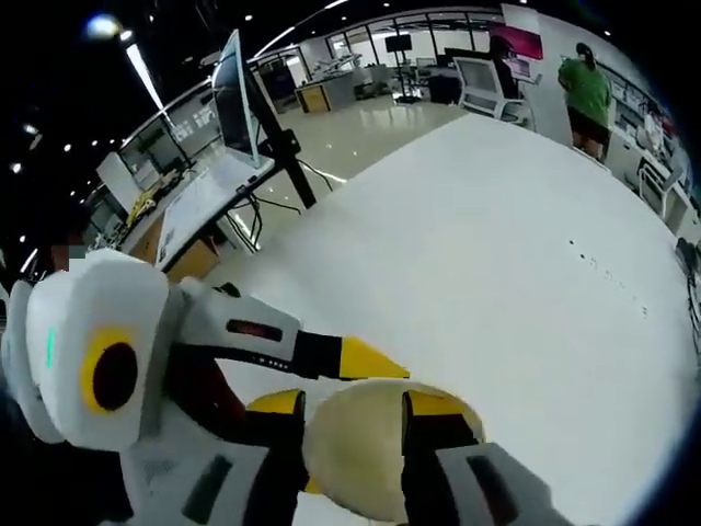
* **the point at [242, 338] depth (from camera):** 0.094 m
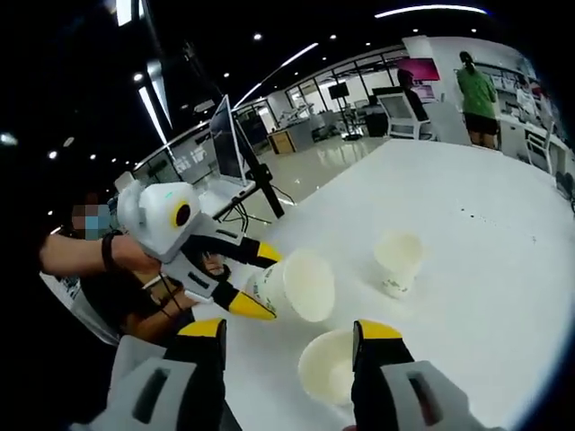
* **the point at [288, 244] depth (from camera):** 0.478 m
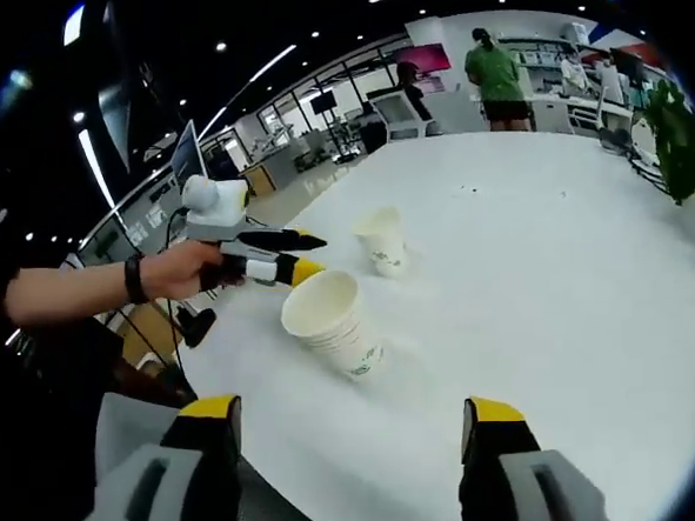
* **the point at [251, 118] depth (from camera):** 5.099 m
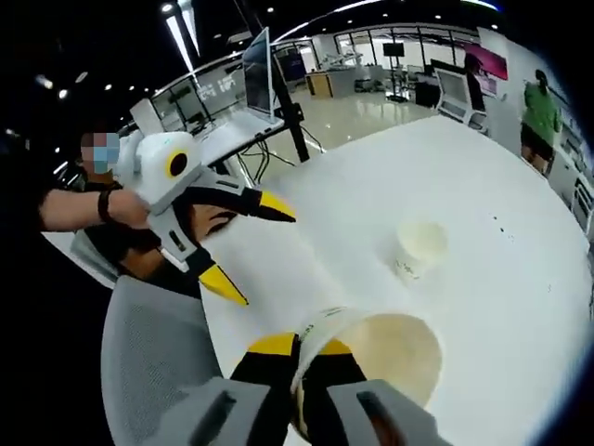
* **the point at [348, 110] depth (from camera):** 2.835 m
